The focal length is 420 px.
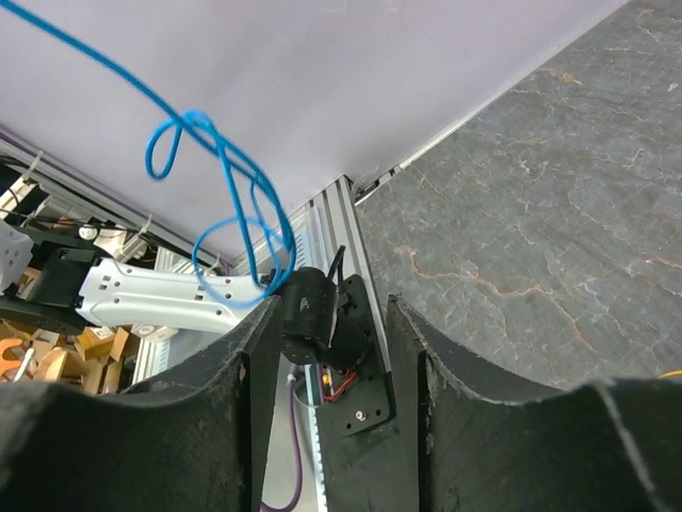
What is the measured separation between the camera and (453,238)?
1.621 feet

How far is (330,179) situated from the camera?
712 mm

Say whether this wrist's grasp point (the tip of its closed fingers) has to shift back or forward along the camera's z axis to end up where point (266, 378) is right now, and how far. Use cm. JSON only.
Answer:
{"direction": "back", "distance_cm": 3.7}

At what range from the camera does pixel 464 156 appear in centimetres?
54.6

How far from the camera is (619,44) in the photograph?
0.468 m

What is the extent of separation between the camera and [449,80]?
607mm

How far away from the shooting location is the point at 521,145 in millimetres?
492

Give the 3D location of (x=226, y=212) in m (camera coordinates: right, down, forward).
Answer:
(-0.197, -0.077, 0.729)

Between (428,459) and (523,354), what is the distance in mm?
339

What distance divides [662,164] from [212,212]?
2.042ft

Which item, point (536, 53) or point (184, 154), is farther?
point (184, 154)

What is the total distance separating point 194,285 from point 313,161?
1.087 ft

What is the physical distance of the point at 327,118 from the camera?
0.626 m

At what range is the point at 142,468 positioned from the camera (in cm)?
4.9

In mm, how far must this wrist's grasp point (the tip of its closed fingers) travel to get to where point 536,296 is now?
314

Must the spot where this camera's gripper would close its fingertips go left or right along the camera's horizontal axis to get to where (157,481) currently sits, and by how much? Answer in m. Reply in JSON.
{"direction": "left", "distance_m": 0.021}

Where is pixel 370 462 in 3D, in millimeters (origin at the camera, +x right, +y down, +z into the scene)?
(32, 211, 425)

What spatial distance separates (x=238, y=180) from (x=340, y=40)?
271mm

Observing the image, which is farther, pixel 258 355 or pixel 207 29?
pixel 207 29

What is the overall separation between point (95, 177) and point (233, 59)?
0.953ft

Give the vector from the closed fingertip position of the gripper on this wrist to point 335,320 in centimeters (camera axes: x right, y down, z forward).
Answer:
(-0.2, 4.8, 28.1)

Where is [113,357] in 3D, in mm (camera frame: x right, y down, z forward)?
(-1307, 586, 2393)

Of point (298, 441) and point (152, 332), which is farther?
point (152, 332)

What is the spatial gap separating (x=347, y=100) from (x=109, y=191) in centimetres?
40.0

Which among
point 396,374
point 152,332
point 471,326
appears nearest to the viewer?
point 396,374

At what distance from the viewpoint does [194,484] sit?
0.062 meters

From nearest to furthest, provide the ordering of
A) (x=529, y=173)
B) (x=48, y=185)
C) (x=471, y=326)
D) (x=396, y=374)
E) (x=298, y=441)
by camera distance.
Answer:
(x=396, y=374) → (x=471, y=326) → (x=529, y=173) → (x=298, y=441) → (x=48, y=185)
